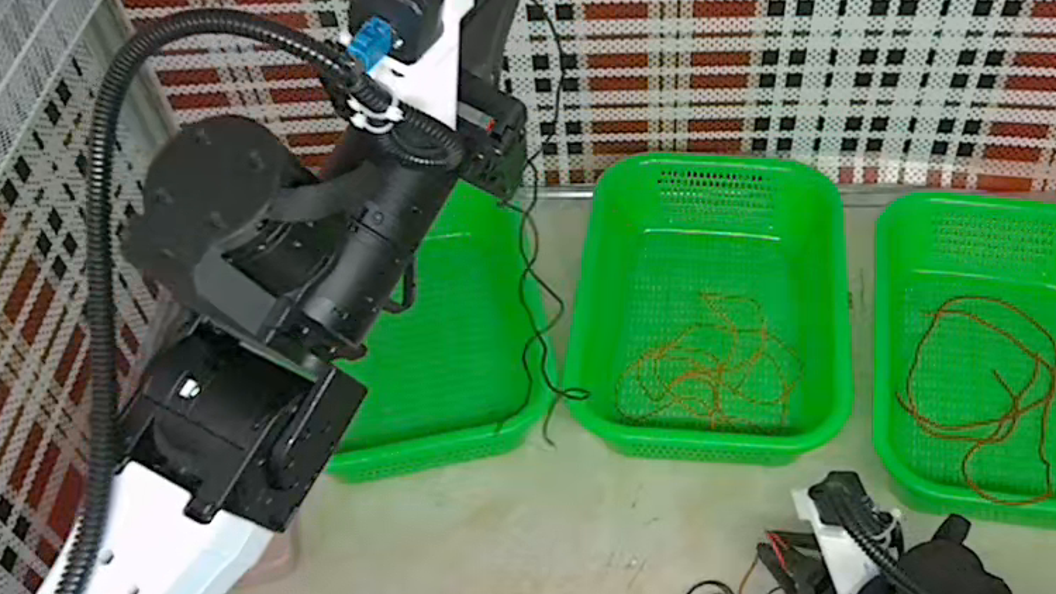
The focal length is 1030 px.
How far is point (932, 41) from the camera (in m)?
1.13
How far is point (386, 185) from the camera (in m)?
0.46
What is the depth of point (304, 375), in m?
0.45
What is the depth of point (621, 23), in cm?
110.8
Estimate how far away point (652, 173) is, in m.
1.15
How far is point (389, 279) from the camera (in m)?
0.47
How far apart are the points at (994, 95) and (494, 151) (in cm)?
87.8
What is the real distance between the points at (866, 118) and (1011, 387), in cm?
36.3
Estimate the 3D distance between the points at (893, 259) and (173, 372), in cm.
78.8
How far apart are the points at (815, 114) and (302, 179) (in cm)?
89.7
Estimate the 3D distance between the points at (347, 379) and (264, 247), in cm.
8.5
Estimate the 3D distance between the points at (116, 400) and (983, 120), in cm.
103.2
